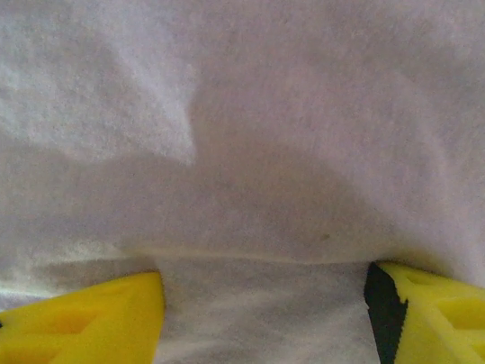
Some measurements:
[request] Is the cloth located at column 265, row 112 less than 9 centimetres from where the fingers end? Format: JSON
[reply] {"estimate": true}
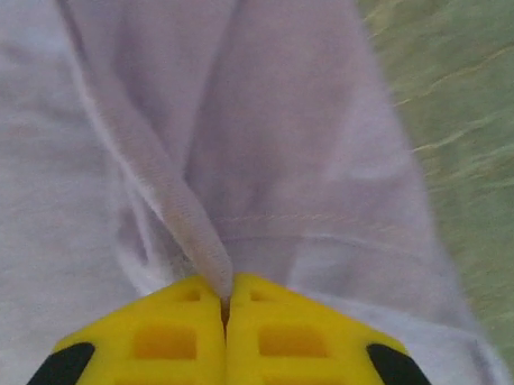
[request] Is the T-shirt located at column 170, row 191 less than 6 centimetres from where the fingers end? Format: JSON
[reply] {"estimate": true}
